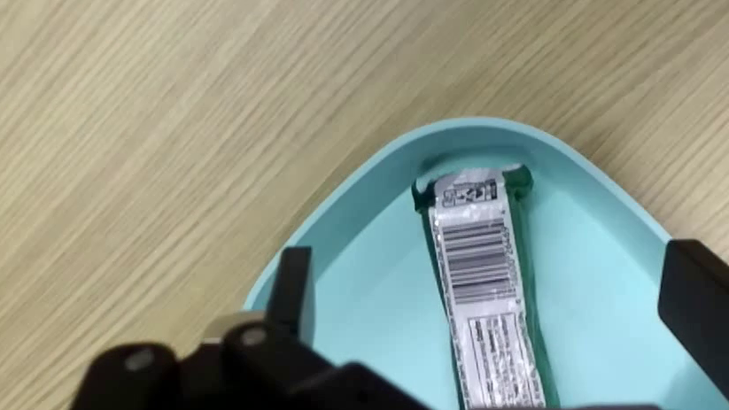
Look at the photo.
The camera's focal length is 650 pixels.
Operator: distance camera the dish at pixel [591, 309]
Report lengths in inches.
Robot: about 11.1 inches
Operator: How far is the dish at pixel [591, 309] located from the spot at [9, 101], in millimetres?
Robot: about 301 millimetres
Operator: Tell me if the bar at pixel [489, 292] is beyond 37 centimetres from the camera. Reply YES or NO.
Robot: NO
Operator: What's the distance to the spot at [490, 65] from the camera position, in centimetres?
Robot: about 28.1 centimetres
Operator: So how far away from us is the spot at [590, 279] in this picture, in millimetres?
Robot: about 280 millimetres
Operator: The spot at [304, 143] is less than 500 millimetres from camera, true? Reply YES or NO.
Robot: YES
